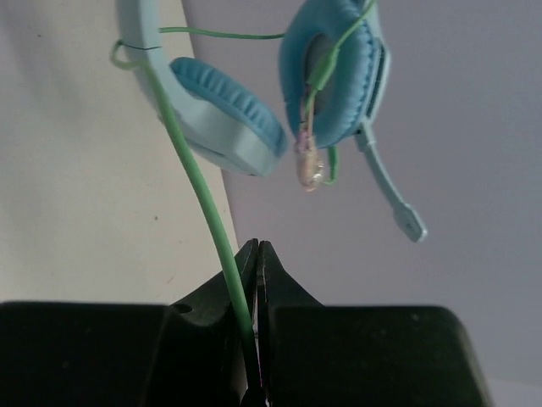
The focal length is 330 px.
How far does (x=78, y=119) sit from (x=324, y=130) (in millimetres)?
340

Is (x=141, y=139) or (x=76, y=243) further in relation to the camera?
(x=141, y=139)

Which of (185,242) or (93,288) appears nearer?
(93,288)

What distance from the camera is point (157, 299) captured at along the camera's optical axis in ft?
1.782

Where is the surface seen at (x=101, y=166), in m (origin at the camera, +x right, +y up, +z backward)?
(-0.235, 0.058, -0.456)

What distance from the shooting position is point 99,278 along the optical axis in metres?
0.449

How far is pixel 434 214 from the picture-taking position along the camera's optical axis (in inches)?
23.46

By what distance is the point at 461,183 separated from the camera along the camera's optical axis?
559 mm

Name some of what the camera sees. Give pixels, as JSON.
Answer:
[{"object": "green cable", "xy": [201, 202]}]

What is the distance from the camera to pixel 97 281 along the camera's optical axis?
446mm

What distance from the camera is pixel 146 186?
530 mm

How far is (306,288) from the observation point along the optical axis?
767mm

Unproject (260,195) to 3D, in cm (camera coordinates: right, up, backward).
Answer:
(-2.4, 2.8, -72.1)

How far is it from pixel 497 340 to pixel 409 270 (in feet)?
0.708

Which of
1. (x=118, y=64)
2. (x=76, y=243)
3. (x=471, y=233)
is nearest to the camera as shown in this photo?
(x=76, y=243)

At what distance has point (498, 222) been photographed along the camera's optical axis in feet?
1.838

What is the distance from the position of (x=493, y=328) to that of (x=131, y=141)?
28.93 inches

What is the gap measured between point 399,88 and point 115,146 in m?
0.454
